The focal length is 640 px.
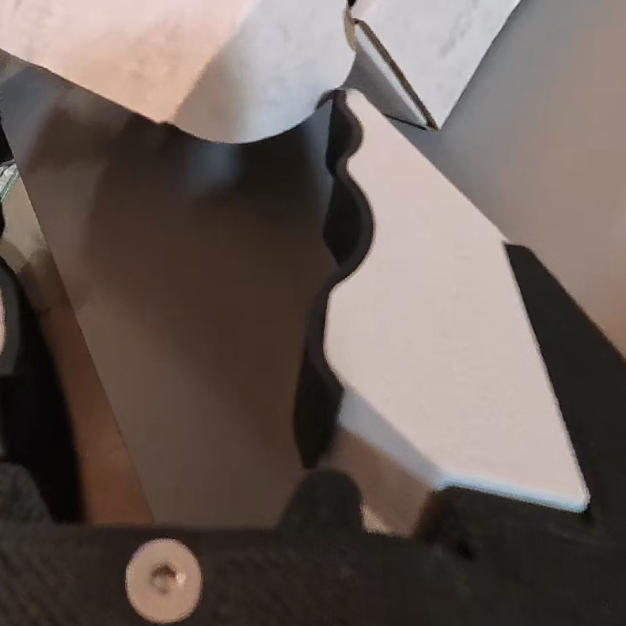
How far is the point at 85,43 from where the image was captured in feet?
0.500

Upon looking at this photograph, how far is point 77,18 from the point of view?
158 mm

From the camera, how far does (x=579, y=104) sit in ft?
0.552

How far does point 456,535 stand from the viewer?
7.3 centimetres

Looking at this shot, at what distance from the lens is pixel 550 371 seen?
0.272 ft

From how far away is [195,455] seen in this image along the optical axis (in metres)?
0.192

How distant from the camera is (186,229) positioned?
0.215 metres
